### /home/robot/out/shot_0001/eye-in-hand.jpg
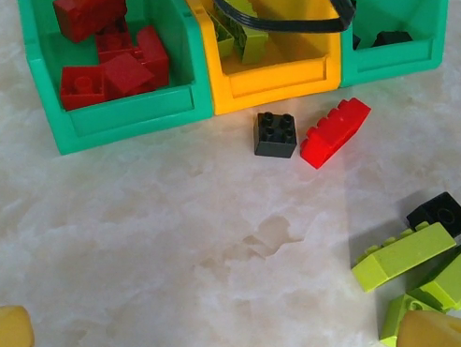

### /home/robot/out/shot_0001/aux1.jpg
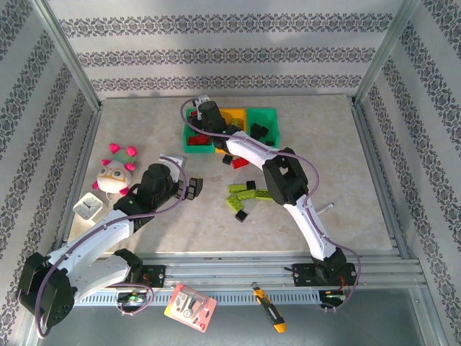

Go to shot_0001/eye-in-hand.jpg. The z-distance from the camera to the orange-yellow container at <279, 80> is 0.313 m.
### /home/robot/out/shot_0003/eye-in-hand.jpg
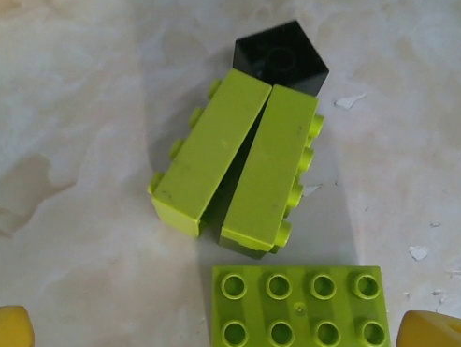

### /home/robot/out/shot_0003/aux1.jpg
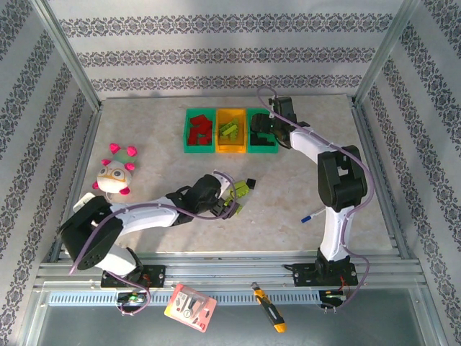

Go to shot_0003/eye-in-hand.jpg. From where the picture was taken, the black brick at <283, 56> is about 0.168 m away.
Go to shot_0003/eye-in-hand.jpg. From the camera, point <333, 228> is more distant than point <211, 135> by 0.022 m.
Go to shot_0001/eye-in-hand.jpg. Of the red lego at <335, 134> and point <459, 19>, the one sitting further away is point <459, 19>.
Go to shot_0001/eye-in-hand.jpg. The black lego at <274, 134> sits 0.300 m from the camera.
